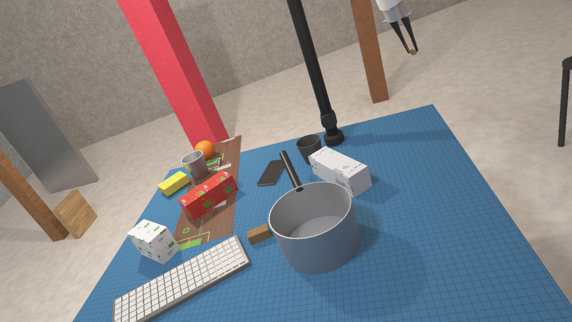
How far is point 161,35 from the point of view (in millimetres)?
2440

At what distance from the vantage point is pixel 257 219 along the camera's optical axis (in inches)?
41.52

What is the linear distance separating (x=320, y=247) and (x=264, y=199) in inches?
15.59

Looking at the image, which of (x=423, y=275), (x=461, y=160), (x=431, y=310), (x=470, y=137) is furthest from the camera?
(x=470, y=137)

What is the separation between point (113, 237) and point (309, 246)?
2161mm

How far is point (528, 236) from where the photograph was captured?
1468 mm

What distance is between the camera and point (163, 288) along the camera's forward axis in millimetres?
907

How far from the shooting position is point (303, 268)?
813mm

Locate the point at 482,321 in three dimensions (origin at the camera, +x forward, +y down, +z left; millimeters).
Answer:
(612, 273, -335)

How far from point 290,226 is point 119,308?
472 millimetres

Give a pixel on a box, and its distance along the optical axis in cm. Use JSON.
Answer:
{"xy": [208, 195], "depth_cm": 116.0}

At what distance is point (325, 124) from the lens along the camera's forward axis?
1.232m

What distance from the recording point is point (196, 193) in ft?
3.829

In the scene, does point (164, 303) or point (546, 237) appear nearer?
point (164, 303)

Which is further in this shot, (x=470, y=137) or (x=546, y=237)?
(x=470, y=137)

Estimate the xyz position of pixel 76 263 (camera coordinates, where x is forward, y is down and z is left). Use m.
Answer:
(2.371, 0.677, 1.387)

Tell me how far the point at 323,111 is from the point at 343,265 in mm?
576

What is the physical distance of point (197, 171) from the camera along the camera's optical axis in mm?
1357

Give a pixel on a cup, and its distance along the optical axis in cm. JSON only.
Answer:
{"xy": [308, 142], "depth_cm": 124.3}
